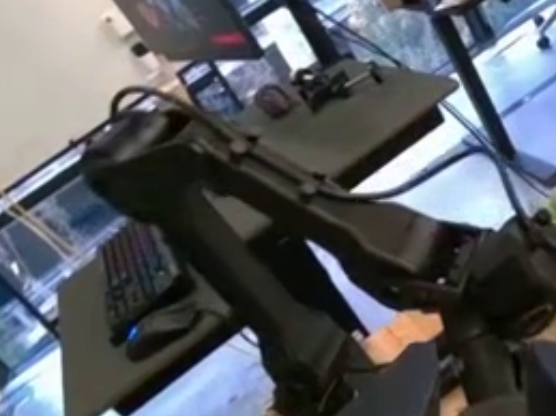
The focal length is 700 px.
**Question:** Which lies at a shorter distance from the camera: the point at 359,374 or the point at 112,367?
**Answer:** point at 359,374

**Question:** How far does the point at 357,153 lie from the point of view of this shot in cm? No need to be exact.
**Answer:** 109

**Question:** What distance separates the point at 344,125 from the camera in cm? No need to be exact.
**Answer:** 122

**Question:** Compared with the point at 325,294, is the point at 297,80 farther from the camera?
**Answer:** yes

